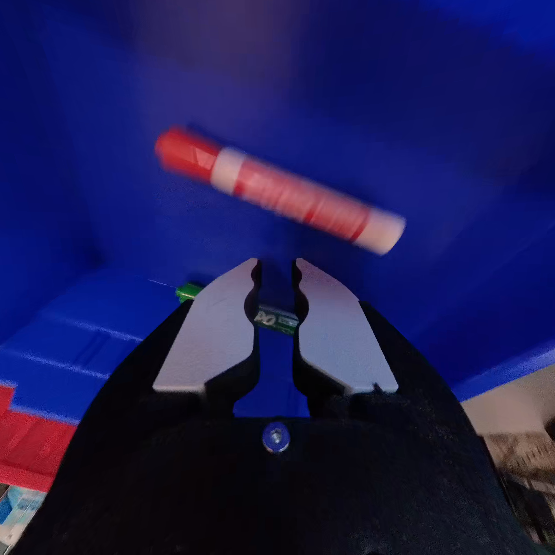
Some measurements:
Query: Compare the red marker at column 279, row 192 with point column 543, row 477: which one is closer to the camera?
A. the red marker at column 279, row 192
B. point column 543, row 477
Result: A
